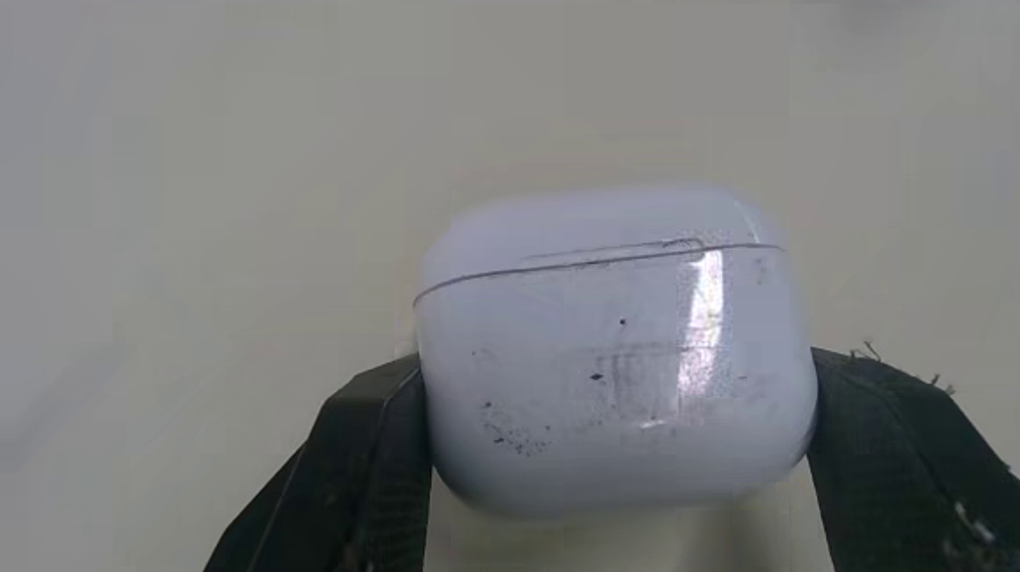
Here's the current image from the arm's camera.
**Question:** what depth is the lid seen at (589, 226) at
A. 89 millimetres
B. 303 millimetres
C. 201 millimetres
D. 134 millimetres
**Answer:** A

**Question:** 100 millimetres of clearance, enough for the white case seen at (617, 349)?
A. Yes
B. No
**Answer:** A

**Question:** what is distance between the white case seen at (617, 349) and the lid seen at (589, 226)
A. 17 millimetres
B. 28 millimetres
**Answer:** A

